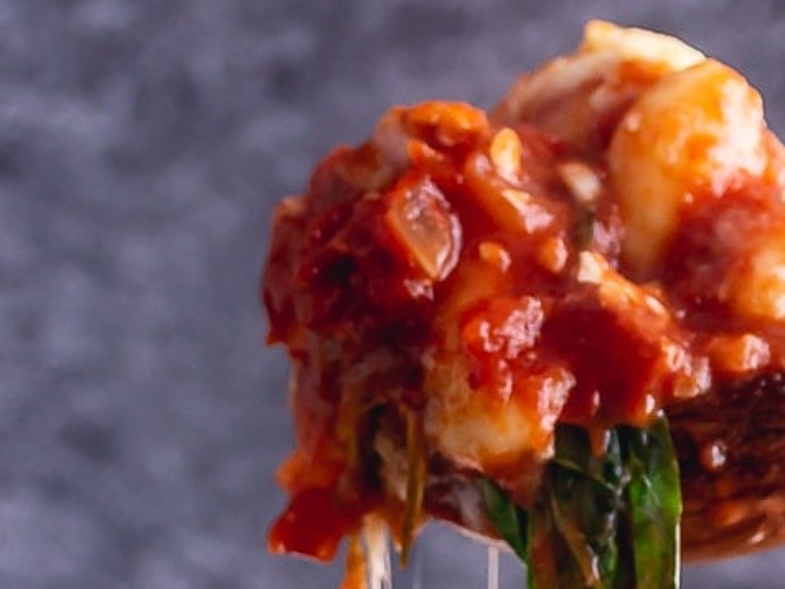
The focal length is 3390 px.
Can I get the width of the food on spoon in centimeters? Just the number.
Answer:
8.4
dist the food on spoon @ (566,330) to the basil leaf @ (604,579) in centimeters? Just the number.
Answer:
3.5
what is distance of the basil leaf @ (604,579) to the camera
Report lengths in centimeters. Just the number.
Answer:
45.6
